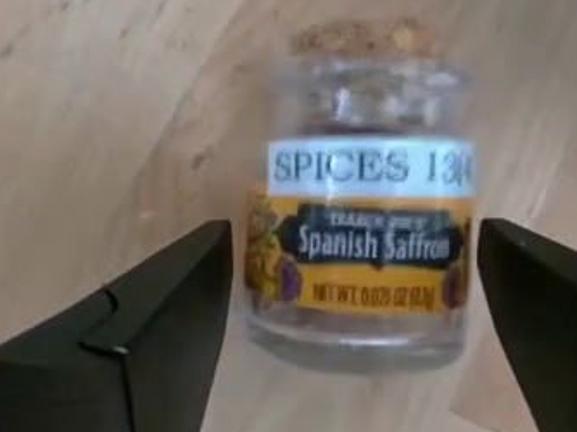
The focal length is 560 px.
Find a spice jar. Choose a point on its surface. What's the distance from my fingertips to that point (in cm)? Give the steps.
Where the fingertips would meet: pixel (354, 239), depth ≈ 10.9 cm
Spice jar: pixel (356, 261), depth ≈ 8.8 cm
Forward = object depth − fingertip depth = 8.8 − 10.9 = -2.1 cm
Right of the fingertips ≈ -0.2 cm
Down from the fingertips ≈ 0.0 cm
Distance = √(forward² + right² + down²) = √((-2.1)² + (-0.2)² + 0.0²) = 2.1 cm
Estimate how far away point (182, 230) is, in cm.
11.7
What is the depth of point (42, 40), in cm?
10.8
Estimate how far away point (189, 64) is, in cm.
11.8
